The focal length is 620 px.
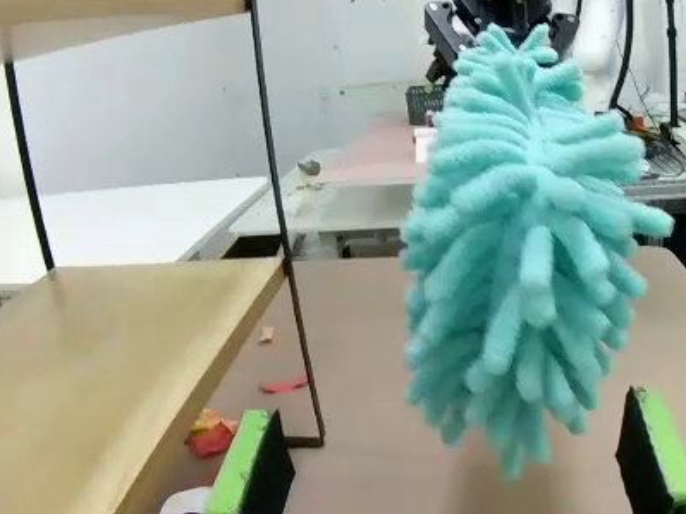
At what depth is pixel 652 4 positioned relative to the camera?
6.927 feet

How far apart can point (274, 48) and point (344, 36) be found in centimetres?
39.4

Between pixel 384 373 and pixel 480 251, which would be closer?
pixel 480 251

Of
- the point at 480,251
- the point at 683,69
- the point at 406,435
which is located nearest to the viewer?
the point at 480,251

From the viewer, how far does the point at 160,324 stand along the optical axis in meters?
0.351

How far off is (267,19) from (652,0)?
1995mm

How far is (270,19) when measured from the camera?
10.540 ft

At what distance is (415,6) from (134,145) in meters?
1.651

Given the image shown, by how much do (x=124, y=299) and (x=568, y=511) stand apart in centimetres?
32.6

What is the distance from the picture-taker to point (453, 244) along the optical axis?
156 millimetres

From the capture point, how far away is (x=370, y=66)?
3.252 metres

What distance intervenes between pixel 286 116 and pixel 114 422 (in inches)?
128.76

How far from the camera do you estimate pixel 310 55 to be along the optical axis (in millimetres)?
3268

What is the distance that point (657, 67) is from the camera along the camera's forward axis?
2.271 m

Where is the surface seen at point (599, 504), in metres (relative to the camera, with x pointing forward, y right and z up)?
(0.377, 0.170, -0.171)

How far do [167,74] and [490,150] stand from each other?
9.041ft

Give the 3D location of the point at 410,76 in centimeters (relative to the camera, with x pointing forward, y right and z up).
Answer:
(324.1, 35.1, 96.8)

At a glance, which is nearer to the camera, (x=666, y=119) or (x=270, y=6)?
(x=666, y=119)

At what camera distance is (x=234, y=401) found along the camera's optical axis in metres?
0.557

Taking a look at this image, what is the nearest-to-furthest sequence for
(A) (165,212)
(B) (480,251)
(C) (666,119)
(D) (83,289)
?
(B) (480,251) → (D) (83,289) → (A) (165,212) → (C) (666,119)

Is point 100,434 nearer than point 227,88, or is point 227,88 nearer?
point 100,434

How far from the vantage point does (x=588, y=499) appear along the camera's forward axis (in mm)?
384

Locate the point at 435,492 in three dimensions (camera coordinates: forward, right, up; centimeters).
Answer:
(42.0, 6.3, -16.8)
